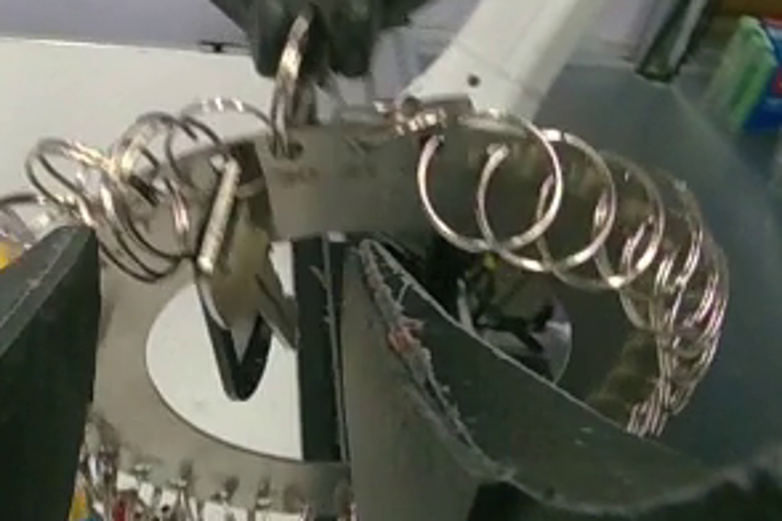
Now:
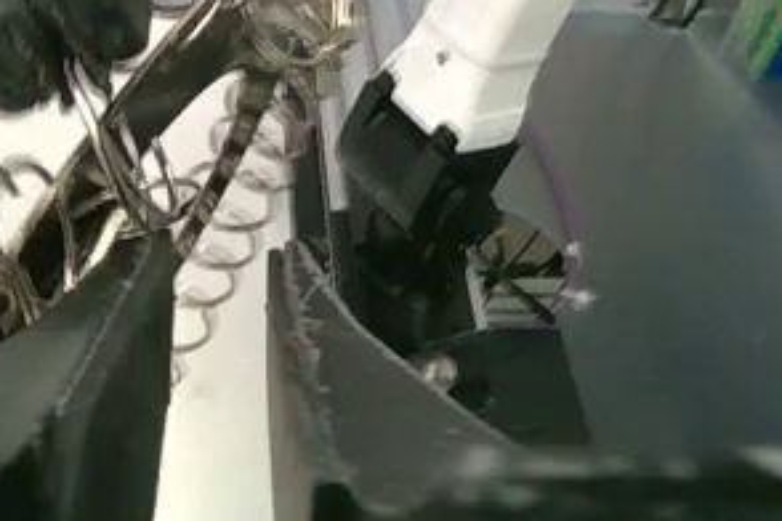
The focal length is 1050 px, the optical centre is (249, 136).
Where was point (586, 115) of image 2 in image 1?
hidden
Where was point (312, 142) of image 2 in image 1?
hidden
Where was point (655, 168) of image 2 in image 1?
hidden
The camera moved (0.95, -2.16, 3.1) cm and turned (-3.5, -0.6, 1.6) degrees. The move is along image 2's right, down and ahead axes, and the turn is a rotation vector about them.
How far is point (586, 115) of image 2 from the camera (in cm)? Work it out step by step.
Same point in image 1: hidden, so can't triangulate
Depth ~ 76.9 cm
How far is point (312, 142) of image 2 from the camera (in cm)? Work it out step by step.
Same point in image 1: hidden, so can't triangulate
Depth ~ 73.7 cm
